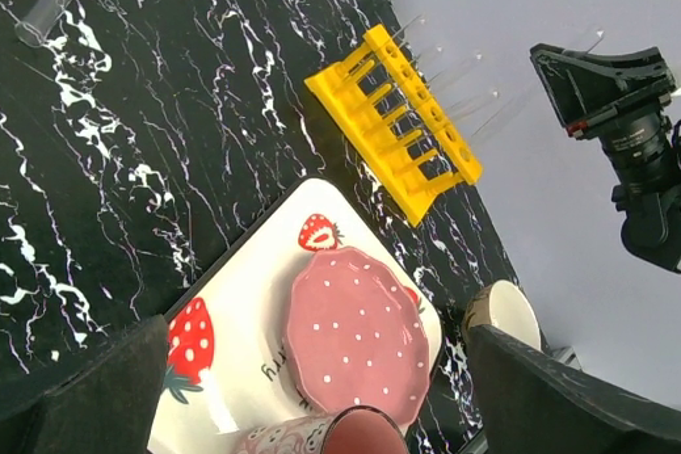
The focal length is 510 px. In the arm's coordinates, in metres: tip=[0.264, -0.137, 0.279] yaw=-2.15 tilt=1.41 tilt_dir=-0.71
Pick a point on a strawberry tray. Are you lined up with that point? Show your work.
Strawberry tray: pixel (228, 385)
Where the gripper would land if it went straight down: (58, 442)
Gap right in the image ~ 0.120 m
Gap up in the image ~ 0.060 m
Image right, in the arm's axes = (cos(yaw), sin(yaw)) = (cos(-2.15), sin(-2.15)) = (-0.547, -0.837)
Image up, in the arm's axes = (-sin(yaw), cos(yaw)) = (0.837, -0.547)
Move = gap right * image right + gap up * image up = 0.120 * (-0.547, -0.837) + 0.060 * (0.837, -0.547) = (-0.015, -0.133) m
Target = tip + move = (0.264, -0.137) + (-0.015, -0.133) = (0.249, -0.270) m
Distance to move = sqrt((-0.015)**2 + (-0.133)**2) = 0.134 m
Lined up (within 0.02 m)? 0.134 >= 0.02, so no
